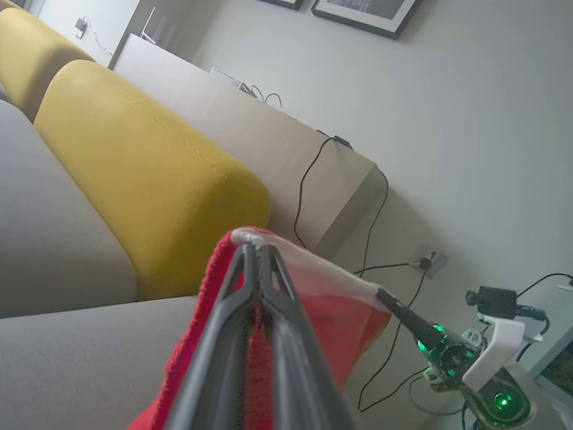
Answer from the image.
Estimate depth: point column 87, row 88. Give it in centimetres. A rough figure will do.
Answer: 105
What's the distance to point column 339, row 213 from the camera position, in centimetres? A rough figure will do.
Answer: 89
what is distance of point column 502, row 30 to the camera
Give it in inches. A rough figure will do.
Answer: 40
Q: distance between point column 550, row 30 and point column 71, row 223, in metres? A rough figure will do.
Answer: 1.51
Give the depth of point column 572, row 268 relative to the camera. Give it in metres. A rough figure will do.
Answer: 0.86
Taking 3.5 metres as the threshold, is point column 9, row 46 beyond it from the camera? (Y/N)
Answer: N
